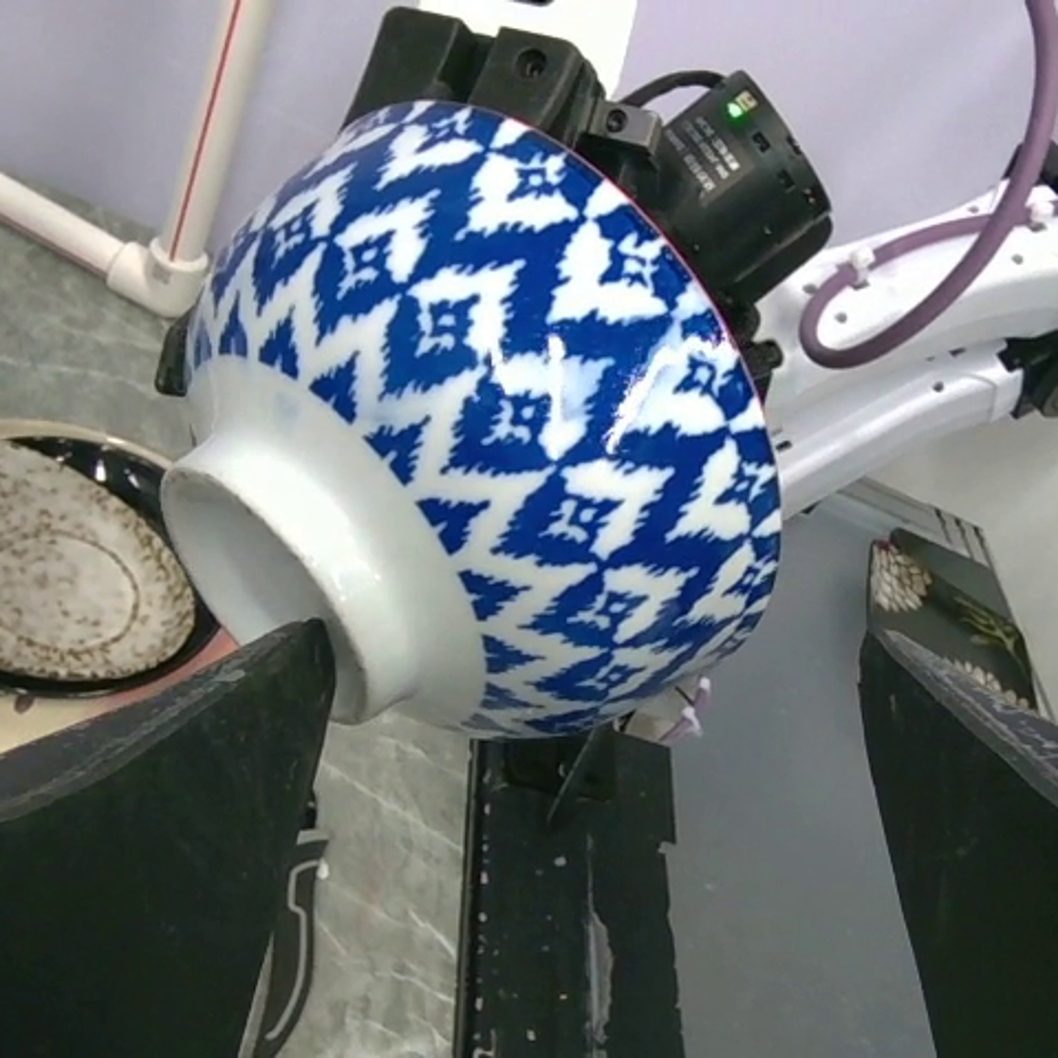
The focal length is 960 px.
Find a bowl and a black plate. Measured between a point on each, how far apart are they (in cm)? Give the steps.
Bowl: pixel (477, 483), depth ~ 12.9 cm
Black plate: pixel (126, 474), depth ~ 48.5 cm
Gap across the image ~ 24.0 cm
Depth gap = 48.5 - 12.9 = 35.6 cm
Distance = sqrt(gap across the image**2 + depth gap**2) = sqrt(24.0**2 + 35.6**2) = 42.9 cm
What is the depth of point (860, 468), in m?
0.500
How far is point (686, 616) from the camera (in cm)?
14.6
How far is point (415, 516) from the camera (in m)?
0.132
